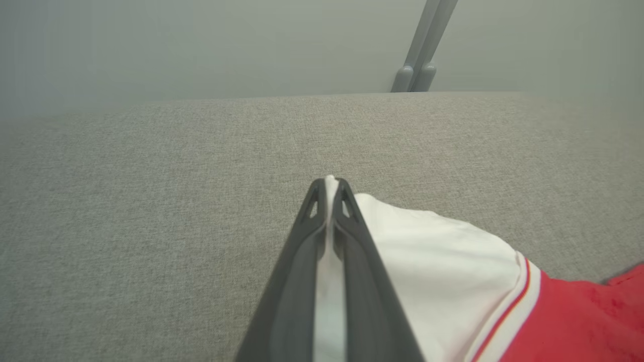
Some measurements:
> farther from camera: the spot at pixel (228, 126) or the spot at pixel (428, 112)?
The spot at pixel (428, 112).
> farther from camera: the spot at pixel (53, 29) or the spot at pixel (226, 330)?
The spot at pixel (53, 29).
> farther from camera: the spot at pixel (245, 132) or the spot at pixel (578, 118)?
The spot at pixel (578, 118).
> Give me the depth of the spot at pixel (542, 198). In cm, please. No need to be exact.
~20 cm.
